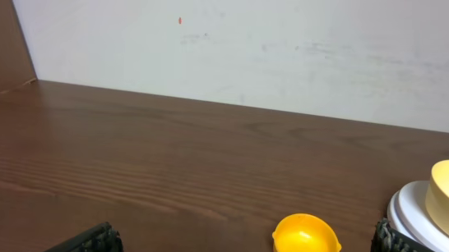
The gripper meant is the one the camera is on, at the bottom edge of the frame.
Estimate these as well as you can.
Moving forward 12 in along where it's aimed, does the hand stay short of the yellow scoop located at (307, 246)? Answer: No.
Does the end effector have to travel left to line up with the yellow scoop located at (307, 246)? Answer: No.
